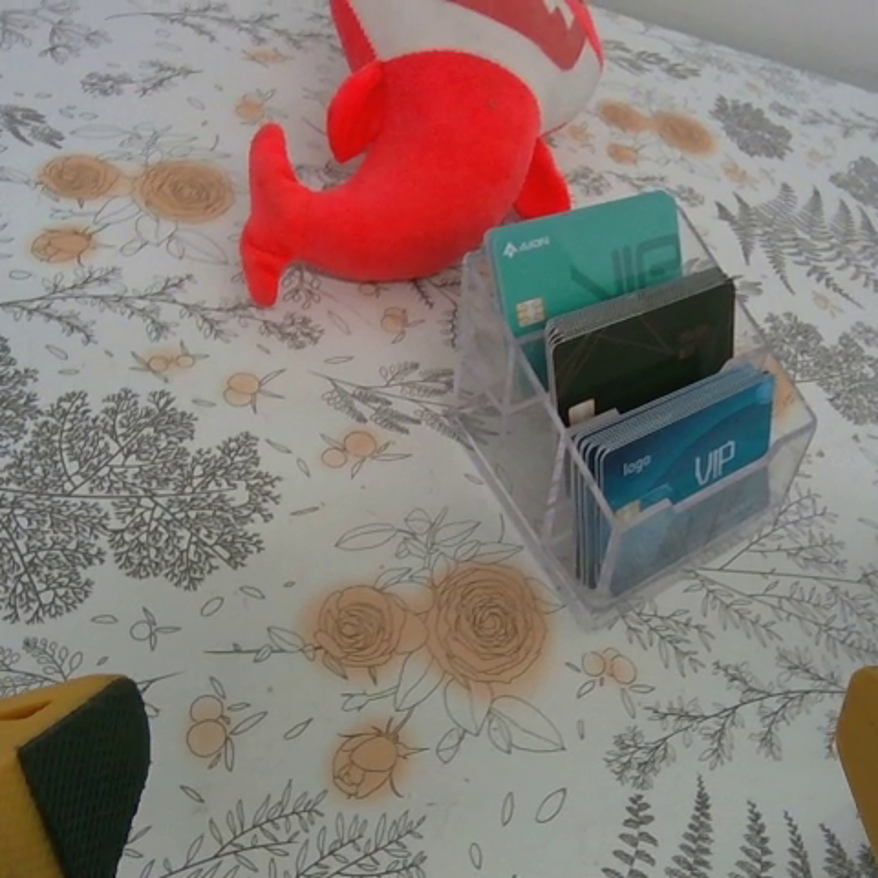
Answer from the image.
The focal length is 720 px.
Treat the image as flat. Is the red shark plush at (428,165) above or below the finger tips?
above
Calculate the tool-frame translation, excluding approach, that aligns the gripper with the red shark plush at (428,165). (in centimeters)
2.2 left, 4.9 up
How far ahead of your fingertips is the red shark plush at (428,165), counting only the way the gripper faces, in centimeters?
22.6
